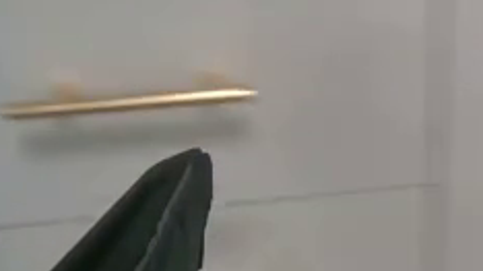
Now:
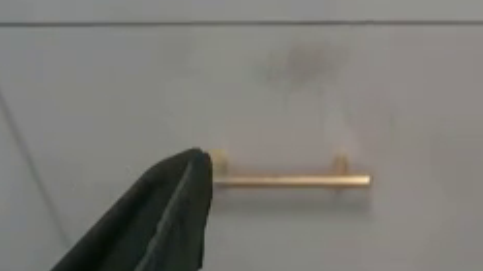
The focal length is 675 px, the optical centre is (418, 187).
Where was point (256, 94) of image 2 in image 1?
hidden
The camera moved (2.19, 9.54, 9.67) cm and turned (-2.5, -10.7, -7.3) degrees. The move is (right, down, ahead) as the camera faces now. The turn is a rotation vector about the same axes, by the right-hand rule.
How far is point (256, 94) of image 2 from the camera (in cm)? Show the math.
In image 1: hidden, so can't triangulate
Depth by eye ≈ 52.0 cm
